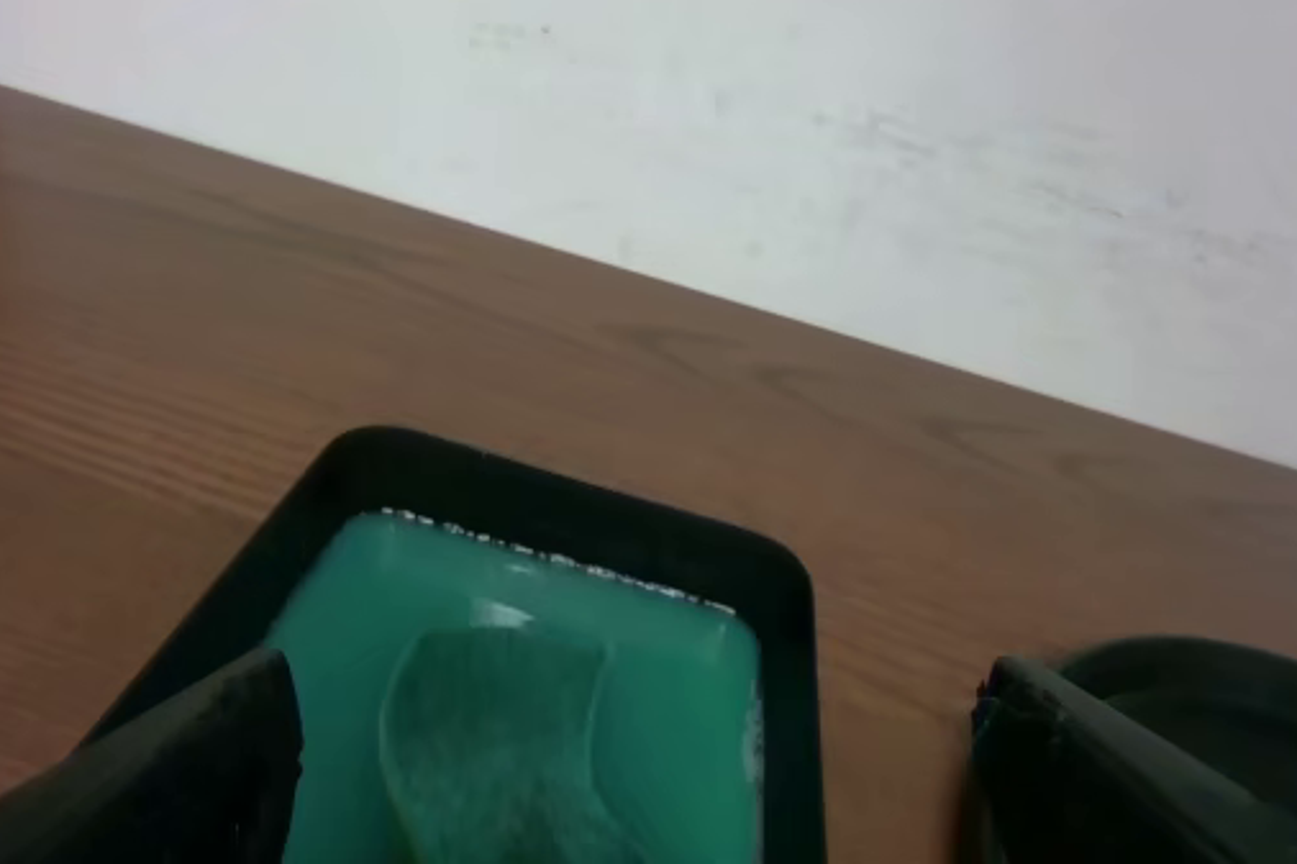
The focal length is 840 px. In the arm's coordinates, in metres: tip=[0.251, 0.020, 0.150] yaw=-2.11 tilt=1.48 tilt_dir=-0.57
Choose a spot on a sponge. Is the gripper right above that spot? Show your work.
Sponge: at (506, 737)
Going straight down, the gripper lands: below the picture
Error right in the picture ≈ -0.001 m
Error up in the picture ≈ 0.095 m
Picture right, in the arm's axes = (cos(yaw), sin(yaw)) = (cos(-2.11), sin(-2.11)) = (-0.513, -0.858)
Picture up, in the arm's axes = (-sin(yaw), cos(yaw)) = (0.858, -0.513)
Move = error right * picture right + error up * picture up = -0.001 * (-0.513, -0.858) + 0.095 * (0.858, -0.513) = (0.082, -0.048) m
Target = tip + move = (0.251, 0.020) + (0.082, -0.048) = (0.333, -0.028) m
Length of the move = sqrt(0.082^2 + (-0.048)^2) = 0.095 m
Lined up (within 0.02 m)? 0.095 >= 0.02, so no
